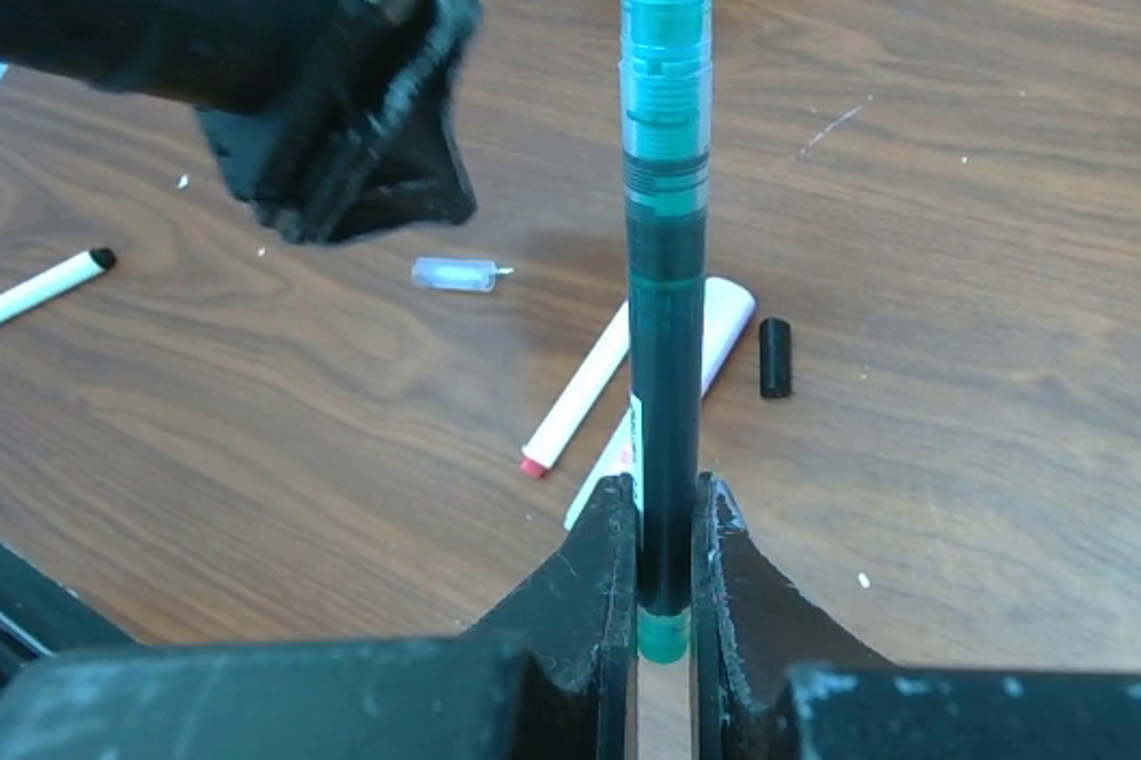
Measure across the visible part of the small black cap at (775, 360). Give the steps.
Physical size ≈ 3.2 cm
Endpoints: (775, 319), (775, 397)
Apparent size = 397 - 319 = 78 px
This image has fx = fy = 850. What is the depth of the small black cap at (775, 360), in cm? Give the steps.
Distance from the camera = focal length * physical size / apparent size = 850 * 3.2 / 78 = 34.9 cm
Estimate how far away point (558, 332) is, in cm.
37.7
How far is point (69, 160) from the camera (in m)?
0.526
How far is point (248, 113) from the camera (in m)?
0.243
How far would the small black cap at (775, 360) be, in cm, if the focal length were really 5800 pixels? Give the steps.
Distance from the camera = focal length * physical size / apparent size = 5800 * 3.2 / 78 = 237.9 cm
